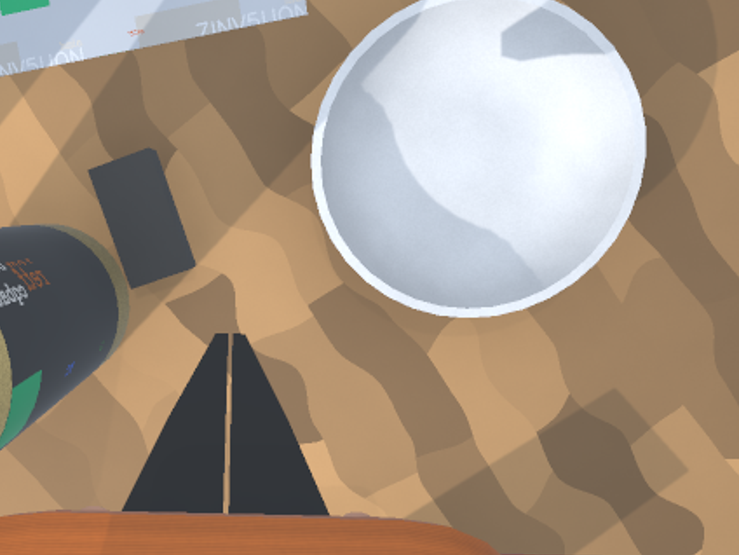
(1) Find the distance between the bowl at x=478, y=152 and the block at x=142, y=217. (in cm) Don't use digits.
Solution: Twelve centimetres
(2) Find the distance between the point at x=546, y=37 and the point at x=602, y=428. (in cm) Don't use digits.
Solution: Thirteen centimetres
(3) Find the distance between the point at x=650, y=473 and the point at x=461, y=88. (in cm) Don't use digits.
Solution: Fifteen centimetres
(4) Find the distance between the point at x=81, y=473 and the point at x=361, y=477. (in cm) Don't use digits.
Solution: Eleven centimetres
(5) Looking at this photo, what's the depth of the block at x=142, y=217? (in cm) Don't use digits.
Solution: Twenty centimetres
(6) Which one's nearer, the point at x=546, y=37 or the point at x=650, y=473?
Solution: The point at x=546, y=37
